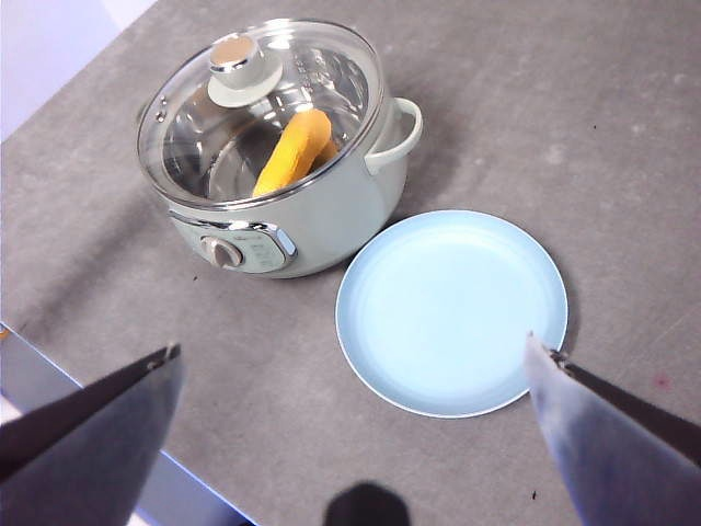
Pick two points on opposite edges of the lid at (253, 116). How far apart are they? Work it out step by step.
Actual size ≈ 23.4 cm
Edge pixels: (145, 170), (376, 55)
Apparent size = √((376 − 145)² + (170 − 55)²) = 258 px
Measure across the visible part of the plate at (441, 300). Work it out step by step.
Actual size ≈ 19.7 cm
Edge pixels: (384, 399), (514, 225)
Apparent size = √((514 − 384)² + (399 − 225)²) = 217 px
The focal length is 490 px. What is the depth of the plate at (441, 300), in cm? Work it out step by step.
Distance = focal length × actual size ÷ apparent size = 490 × 19.7 ÷ 217 = 44.5 cm
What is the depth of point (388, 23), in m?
0.695
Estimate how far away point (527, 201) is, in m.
0.493
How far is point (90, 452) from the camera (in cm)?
9.0
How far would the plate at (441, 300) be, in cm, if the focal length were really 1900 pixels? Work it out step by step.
Distance = focal length × actual size ÷ apparent size = 1900 × 19.7 ÷ 217 = 172.5 cm
